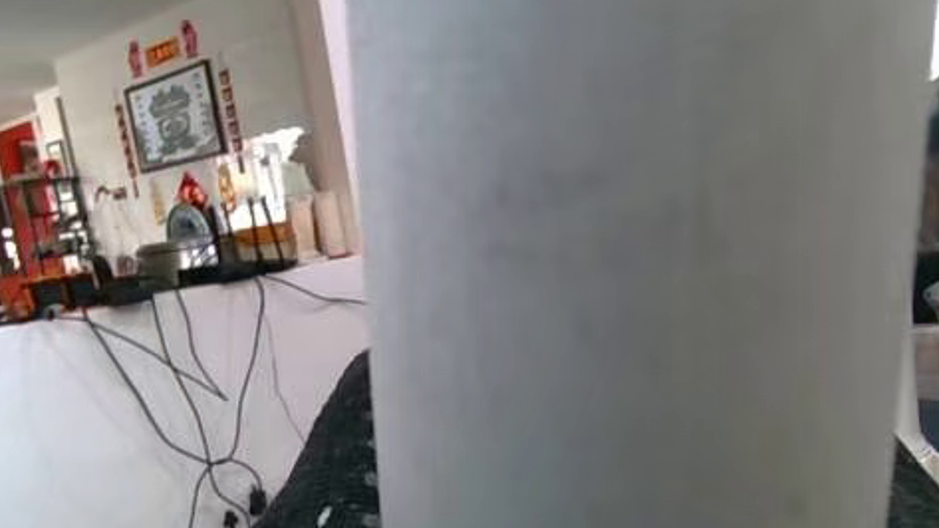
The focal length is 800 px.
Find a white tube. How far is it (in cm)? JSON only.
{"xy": [616, 42], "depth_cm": 5.2}
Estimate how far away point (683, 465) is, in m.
0.057
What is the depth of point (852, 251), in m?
0.059
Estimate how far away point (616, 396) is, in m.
0.056
